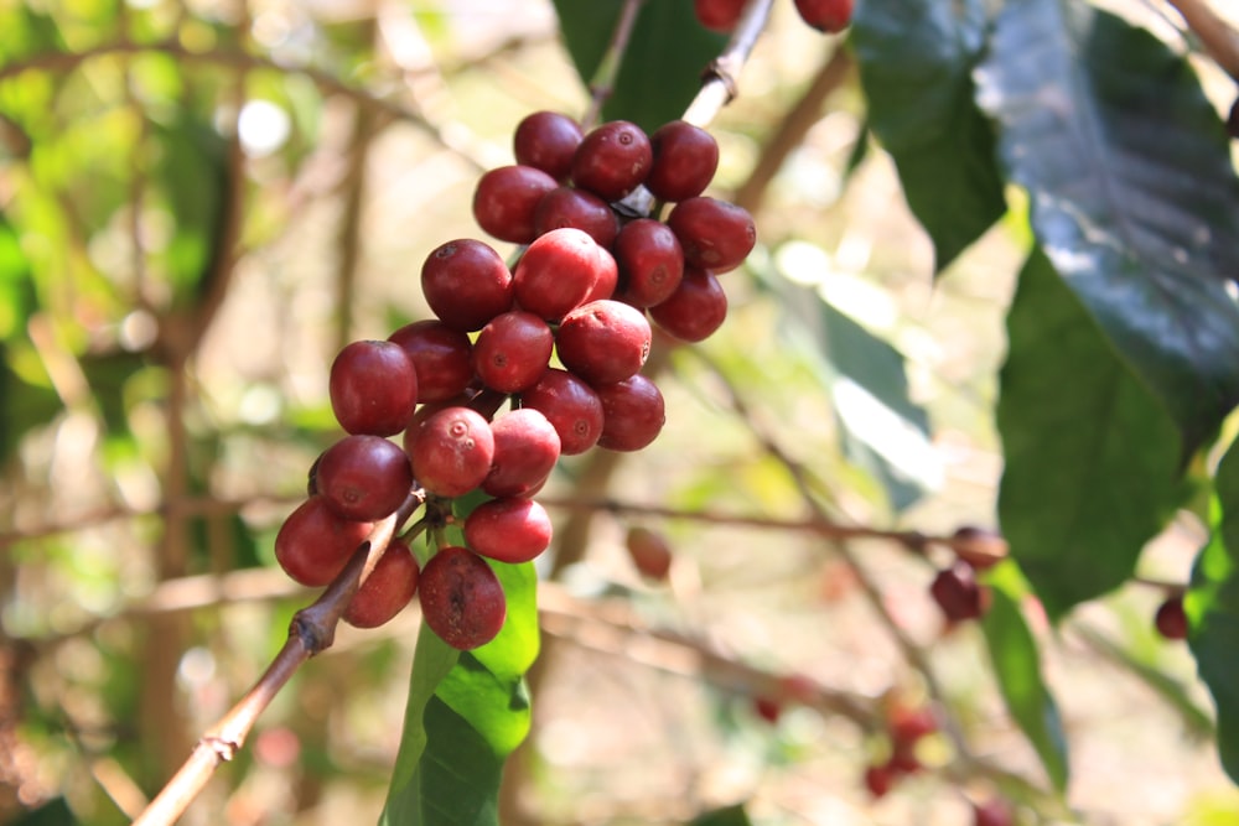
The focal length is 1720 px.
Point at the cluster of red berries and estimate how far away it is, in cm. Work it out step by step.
Pixel: (517, 364)
Edges: (346, 621), (691, 126)
Apparent size = sqrt((691 - 346)^2 + (621 - 126)^2) = 603 px
True size ≈ 8.8 cm
Distance = focal length * true size / apparent size = 1720 * 8.8 / 603 = 25.1 cm
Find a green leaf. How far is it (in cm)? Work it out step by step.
Pixel: (1077, 447)
Edges: (1045, 256), (1099, 593)
Apparent size = sqrt((1099 - 1045)^2 + (593 - 256)^2) = 341 px
True size ≈ 7.4 cm
Distance = focal length * true size / apparent size = 1720 * 7.4 / 341 = 37.3 cm
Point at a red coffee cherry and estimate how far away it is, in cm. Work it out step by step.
Pixel: (461, 598)
Edges: (440, 547), (481, 644)
Apparent size = sqrt((481 - 440)^2 + (644 - 547)^2) = 105 px
True size ≈ 1.5 cm
Distance = focal length * true size / apparent size = 1720 * 1.5 / 105 = 24.6 cm
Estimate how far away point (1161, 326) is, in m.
0.284
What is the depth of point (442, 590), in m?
0.245
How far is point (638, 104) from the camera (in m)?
0.419
